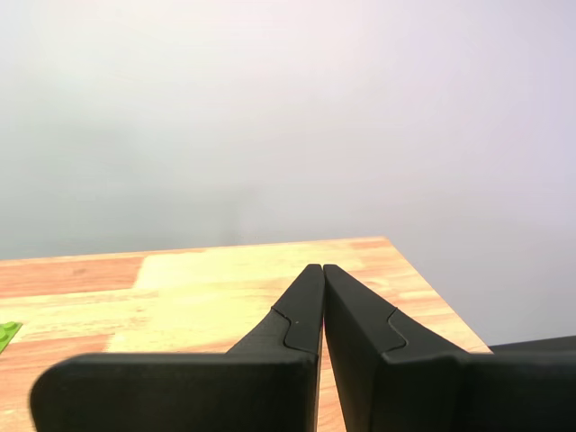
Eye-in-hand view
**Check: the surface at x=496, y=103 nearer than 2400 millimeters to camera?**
Yes

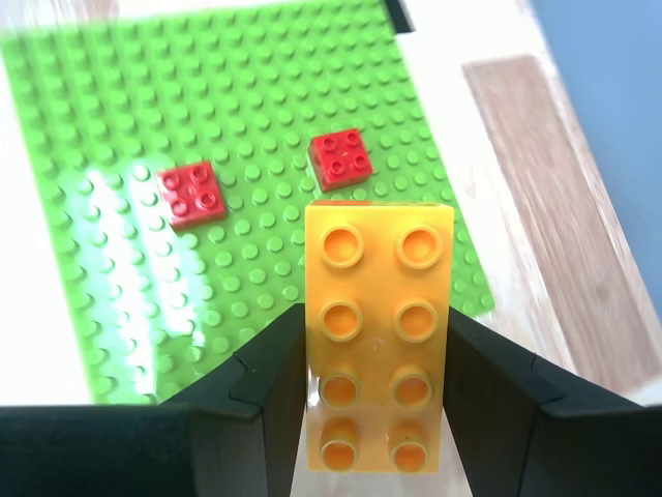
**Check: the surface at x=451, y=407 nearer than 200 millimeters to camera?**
Yes

